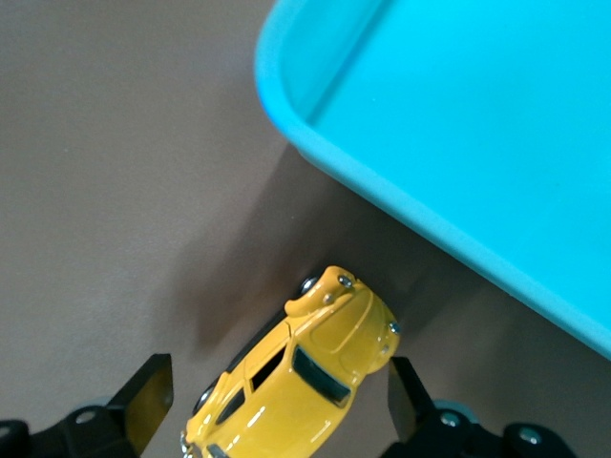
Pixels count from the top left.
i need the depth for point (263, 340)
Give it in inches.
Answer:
6 inches
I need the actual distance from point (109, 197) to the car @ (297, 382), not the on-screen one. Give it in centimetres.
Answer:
11 centimetres
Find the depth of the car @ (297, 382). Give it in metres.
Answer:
0.14 metres
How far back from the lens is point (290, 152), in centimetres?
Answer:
16 centimetres
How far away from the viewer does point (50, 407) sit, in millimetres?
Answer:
165 millimetres
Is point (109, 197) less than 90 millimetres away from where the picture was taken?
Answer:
no
